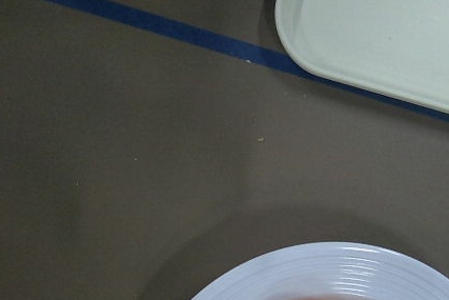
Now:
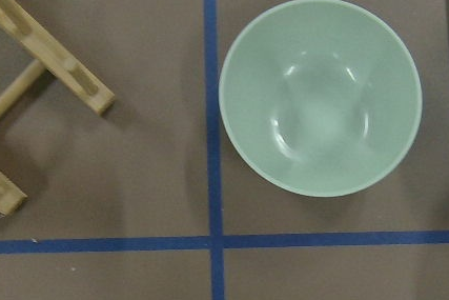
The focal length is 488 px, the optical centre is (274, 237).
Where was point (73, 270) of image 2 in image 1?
out of view
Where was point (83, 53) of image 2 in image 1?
out of view
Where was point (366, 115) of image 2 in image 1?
out of view
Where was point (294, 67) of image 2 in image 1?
out of view
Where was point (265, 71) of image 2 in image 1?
out of view
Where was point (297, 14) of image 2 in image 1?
out of view
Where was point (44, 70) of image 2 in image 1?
out of view
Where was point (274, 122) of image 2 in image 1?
out of view
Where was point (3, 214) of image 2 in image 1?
out of view
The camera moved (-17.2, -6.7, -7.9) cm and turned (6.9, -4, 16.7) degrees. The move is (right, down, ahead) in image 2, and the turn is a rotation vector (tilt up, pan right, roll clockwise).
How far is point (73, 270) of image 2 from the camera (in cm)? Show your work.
Same point in image 1: out of view, so can't triangulate
Depth by eye ≈ 36.9 cm
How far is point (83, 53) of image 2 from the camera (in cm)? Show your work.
Same point in image 1: out of view, so can't triangulate
Depth by eye ≈ 38.2 cm
